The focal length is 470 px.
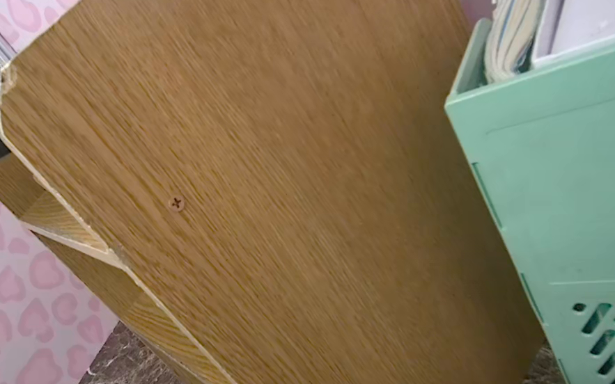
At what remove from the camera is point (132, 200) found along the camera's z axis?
197 mm

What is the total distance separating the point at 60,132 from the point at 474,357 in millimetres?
323

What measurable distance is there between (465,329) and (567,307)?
8.2 cm

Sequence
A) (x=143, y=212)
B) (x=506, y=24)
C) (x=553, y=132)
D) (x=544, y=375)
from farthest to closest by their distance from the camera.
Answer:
(x=544, y=375), (x=506, y=24), (x=553, y=132), (x=143, y=212)

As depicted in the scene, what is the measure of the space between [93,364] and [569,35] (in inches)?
33.38

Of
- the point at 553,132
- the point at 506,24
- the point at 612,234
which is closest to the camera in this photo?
the point at 553,132

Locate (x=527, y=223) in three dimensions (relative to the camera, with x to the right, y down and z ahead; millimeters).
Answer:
(107, 17, 264)

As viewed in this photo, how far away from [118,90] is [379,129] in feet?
0.515

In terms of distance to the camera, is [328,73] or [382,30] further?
[382,30]

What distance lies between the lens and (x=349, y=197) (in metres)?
0.280

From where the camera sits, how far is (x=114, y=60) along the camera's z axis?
193mm

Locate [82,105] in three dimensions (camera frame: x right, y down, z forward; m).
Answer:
(-0.093, -0.034, 0.184)

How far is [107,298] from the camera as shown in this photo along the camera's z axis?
481 millimetres

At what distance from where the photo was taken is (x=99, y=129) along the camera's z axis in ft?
0.620

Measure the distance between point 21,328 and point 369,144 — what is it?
78.2cm

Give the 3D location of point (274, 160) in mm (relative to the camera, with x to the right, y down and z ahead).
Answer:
(-19, -14, 246)

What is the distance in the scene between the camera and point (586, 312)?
0.289 metres

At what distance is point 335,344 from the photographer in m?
0.274

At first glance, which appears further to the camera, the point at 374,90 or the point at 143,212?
the point at 374,90

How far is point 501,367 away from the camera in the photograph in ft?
1.295

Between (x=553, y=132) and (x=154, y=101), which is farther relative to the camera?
(x=553, y=132)

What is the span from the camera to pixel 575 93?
0.215 metres

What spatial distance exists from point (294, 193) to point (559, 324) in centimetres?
17.6
